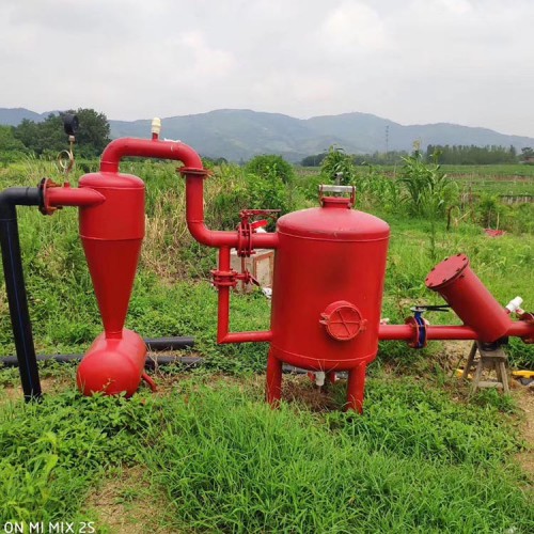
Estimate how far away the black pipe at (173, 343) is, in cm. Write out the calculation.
Edge pixels: (145, 344), (195, 342)
Real span ≈ 38.7 cm
Span in the image = sqrt((195 - 145)^2 + (344 - 342)^2) = 50 px
Focal length ≈ 490 px
Distance = focal length * real span / span in the image = 490 * 38.7 / 50 = 379.3 cm
